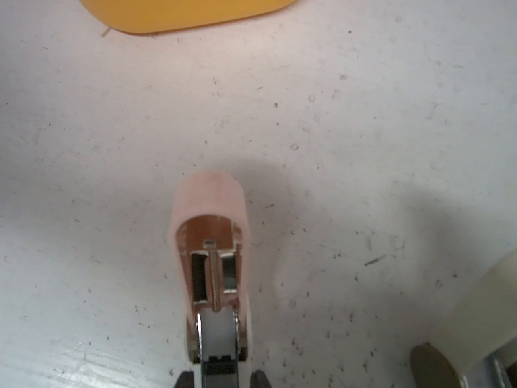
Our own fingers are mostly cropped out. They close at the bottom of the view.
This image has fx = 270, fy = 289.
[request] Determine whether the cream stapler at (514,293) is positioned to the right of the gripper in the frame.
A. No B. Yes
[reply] B
